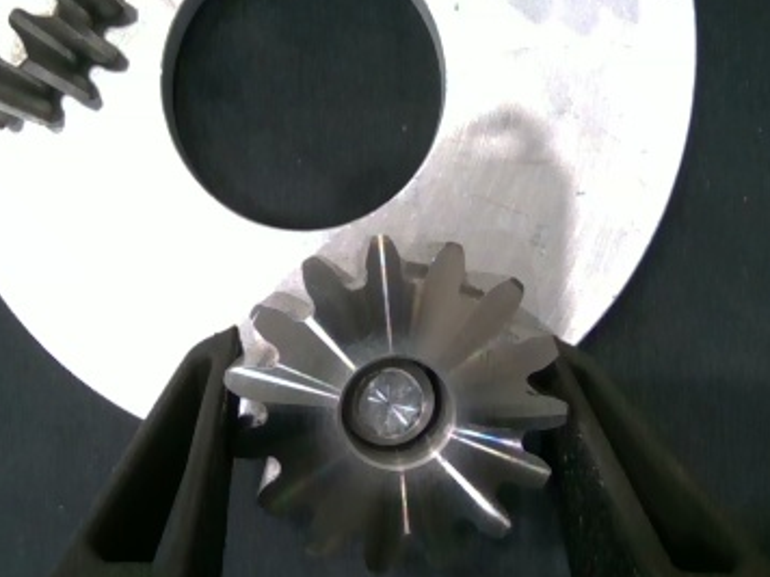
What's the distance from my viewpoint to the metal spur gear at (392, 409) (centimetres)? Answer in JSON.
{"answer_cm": 10.2}
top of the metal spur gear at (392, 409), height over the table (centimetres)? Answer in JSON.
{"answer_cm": 4.5}
